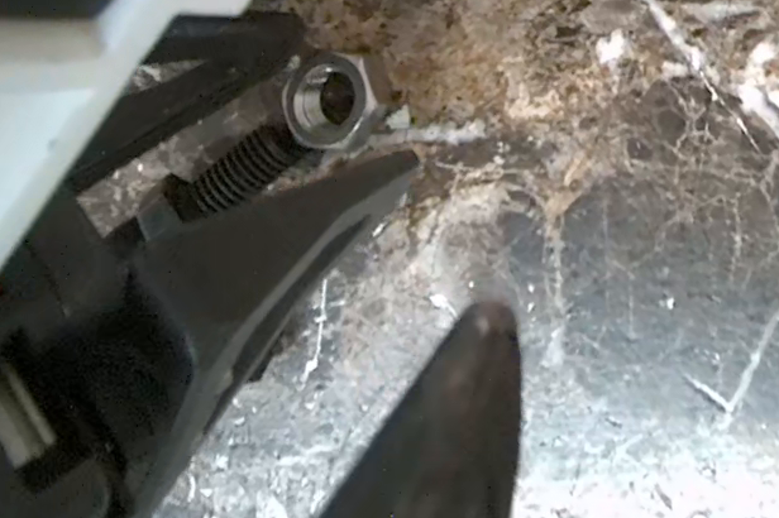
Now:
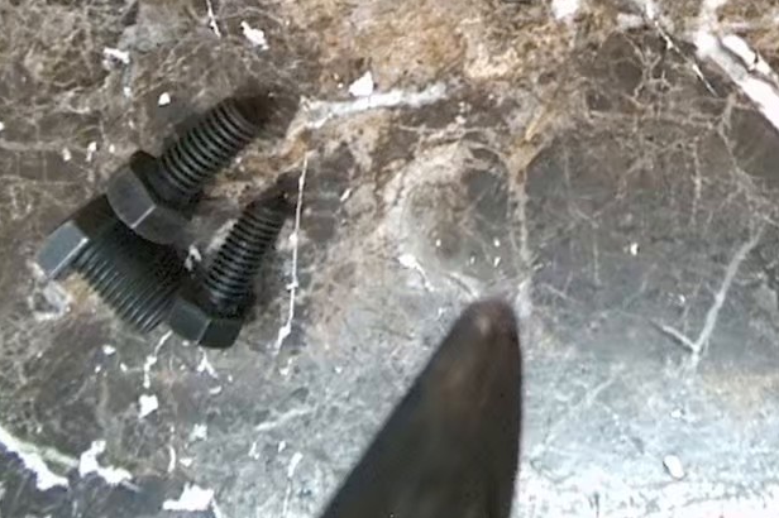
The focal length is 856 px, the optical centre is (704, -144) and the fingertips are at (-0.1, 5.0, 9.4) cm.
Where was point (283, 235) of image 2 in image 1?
[313, 267]
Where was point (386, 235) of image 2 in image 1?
[418, 273]
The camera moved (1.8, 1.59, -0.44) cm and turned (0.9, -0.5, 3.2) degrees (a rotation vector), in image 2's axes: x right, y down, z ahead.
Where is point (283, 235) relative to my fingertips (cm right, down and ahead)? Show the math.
Same point in image 1: (313, 267)
Lens distortion: small
Corrected for the turn = (313, 267) rotated by (-0.9, 0.5, -3.2) degrees = (343, 303)
Parallax in y = 303 - 235 = 68 px
Pixels from centre = 303 - (-144) = 447 px
Depth = (focal length * move down - pixels from centre * move ahead) / parallax = (856 * 1.59 - 447 * (-0.44)) / 68 = (1361.04 - (-196.68)) / 68 = 1557.72 / 68 = 22.9 cm
Right of the camera ~ -11.3 cm
Down from the camera ~ 9.5 cm
From the fingertips = (right, down, depth) - fingertips = (-11.3, 9.5, 22.9) - (-0.1, 5.0, 9.4) = (-11.2, 4.5, 13.5) cm
Between the fingers? no
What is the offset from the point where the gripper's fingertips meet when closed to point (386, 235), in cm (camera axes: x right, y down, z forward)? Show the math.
Same point in image 1: (418, 273)
Lens distortion: small
Corrected for the turn = (418, 273) rotated by (-0.9, 0.5, -3.2) degrees = (448, 304)
Parallax in y = 304 - 235 = 69 px
Pixels from centre = 304 - (-144) = 448 px
Depth = (focal length * move down - pixels from centre * move ahead) / parallax = (856 * 1.59 - 448 * (-0.44)) / 69 = (1361.04 - (-197.12)) / 69 = 1558.16 / 69 = 22.6 cm
Right of the camera ~ -8.4 cm
Down from the camera ~ 9.4 cm
From the fingertips = (right, down, depth) - fingertips = (-8.4, 9.4, 22.6) - (-0.1, 5.0, 9.4) = (-8.3, 4.4, 13.2) cm
Between the fingers? no
